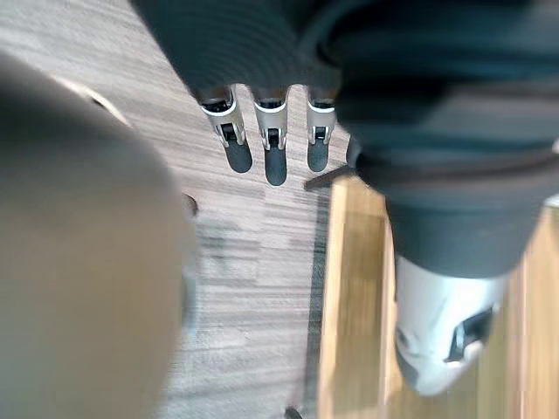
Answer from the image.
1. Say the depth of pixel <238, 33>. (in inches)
2.5 in
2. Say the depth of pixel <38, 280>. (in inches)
4.5 in
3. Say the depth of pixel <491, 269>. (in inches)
2.4 in
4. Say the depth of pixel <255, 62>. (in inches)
2.8 in
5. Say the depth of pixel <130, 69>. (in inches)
19.1 in
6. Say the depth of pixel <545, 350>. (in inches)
9.2 in
